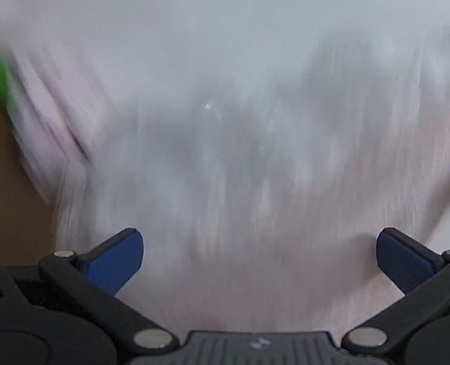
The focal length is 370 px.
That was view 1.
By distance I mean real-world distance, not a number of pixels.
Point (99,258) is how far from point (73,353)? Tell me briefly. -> Point (73,353) and point (99,258) are 5.8 centimeters apart.
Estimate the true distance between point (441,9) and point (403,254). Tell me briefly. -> The 3D distance between point (441,9) and point (403,254) comes to 73.9 centimeters.
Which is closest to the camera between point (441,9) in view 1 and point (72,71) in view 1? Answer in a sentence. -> Looking at point (441,9) in view 1 and point (72,71) in view 1, what sits nearer the lens is point (72,71) in view 1.
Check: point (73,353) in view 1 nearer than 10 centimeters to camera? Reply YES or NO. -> YES.
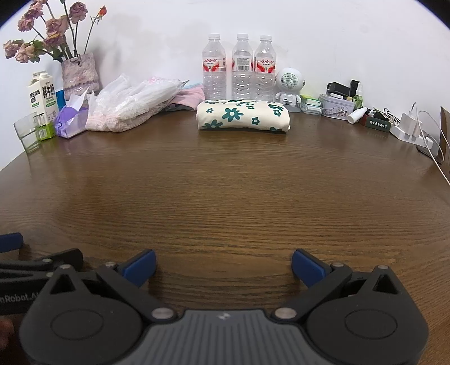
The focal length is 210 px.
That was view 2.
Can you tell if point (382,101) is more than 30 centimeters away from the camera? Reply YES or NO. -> YES.
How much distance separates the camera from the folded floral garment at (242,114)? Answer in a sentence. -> In camera coordinates, the folded floral garment at (242,114) has a depth of 36.1 centimeters.
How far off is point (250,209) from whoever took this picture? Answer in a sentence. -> Seen from the camera, point (250,209) lies at a depth of 21.0 centimeters.
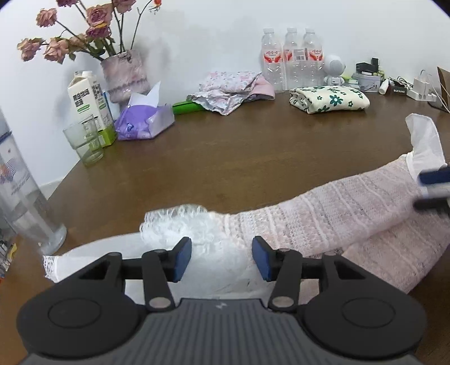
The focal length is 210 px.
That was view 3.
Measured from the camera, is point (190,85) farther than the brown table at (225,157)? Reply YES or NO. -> YES.
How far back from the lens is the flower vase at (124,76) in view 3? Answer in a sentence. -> The distance between the camera and the flower vase at (124,76) in view 3 comes out to 48.2 centimeters.
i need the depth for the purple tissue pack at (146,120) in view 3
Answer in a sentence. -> From the lens, the purple tissue pack at (146,120) in view 3 is about 44.2 centimeters away.
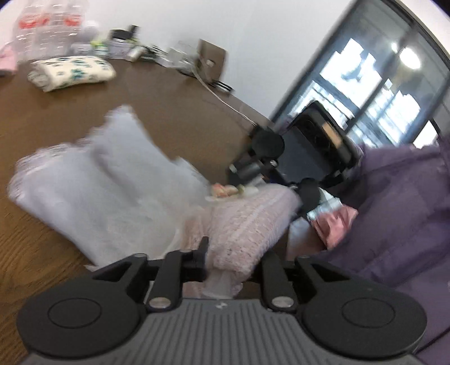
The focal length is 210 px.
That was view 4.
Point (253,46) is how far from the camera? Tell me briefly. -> The range from the camera to point (253,46) is 128.2 centimeters.
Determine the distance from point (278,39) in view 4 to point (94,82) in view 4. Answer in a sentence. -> Taking depth into account, point (278,39) in view 4 and point (94,82) in view 4 are 143.8 centimeters apart.
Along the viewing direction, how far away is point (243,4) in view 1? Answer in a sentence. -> Along the camera's viewing axis, point (243,4) in view 1 is 52.9 centimeters out.
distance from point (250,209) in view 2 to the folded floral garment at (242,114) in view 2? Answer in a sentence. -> Between point (250,209) in view 2 and the folded floral garment at (242,114) in view 2, the distance is 22.6 centimeters.
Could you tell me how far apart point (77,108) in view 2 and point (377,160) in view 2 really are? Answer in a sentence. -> The Euclidean distance from point (77,108) in view 2 to point (377,160) in view 2 measures 72.6 centimeters.
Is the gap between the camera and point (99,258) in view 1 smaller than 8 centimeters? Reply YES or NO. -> NO.
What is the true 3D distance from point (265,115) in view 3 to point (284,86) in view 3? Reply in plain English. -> Straight-line distance, point (265,115) in view 3 to point (284,86) in view 3: 27.8 centimeters.
